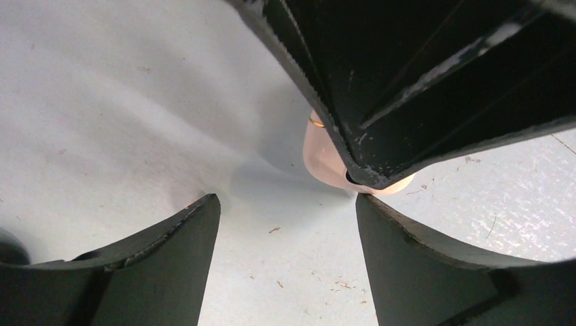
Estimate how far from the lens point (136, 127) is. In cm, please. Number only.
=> 15.6
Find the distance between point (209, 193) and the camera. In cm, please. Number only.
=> 16.4
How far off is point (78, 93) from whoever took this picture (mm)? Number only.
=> 153
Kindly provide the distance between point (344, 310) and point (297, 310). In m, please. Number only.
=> 0.029
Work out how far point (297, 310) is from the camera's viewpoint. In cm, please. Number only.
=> 18.3
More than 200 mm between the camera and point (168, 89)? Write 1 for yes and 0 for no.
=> 0
